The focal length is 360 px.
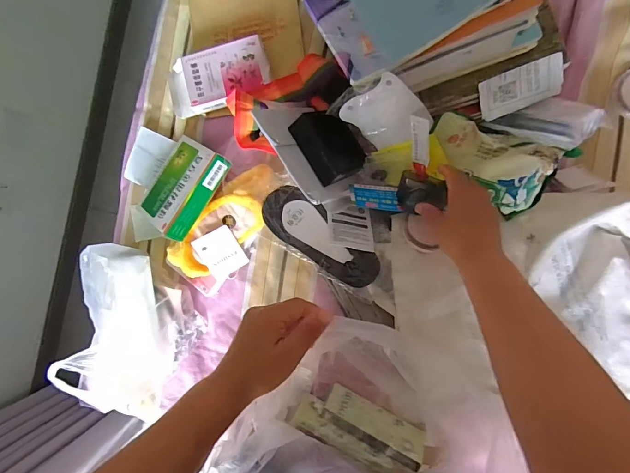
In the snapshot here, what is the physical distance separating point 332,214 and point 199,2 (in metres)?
0.45

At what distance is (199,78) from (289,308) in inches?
17.29

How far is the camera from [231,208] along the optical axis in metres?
0.58

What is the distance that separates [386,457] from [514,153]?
467 millimetres

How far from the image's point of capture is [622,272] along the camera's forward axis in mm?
463

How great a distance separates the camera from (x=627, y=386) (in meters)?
0.46

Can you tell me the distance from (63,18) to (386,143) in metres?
1.15

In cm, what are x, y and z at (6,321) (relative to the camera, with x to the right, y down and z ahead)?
(-92.1, 25.5, 103.8)

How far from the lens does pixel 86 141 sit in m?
1.21

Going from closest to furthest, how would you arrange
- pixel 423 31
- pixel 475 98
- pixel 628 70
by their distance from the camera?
pixel 423 31
pixel 475 98
pixel 628 70

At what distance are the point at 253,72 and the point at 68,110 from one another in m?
0.89

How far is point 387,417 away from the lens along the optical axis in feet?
1.86

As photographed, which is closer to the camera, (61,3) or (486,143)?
(486,143)

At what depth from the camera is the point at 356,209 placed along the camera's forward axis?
0.54m

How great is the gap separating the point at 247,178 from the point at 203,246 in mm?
134

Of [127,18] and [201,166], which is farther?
[127,18]

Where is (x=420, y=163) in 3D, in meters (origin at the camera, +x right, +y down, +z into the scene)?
(0.145, -0.100, 0.501)

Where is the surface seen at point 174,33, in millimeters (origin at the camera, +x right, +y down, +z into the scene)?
(-248, -356, 624)

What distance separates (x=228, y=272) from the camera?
0.62 metres

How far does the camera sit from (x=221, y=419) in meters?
0.31

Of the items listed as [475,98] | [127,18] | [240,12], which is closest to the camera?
[475,98]

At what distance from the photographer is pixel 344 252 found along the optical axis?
51.8 centimetres

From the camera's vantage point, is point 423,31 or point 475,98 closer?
point 423,31
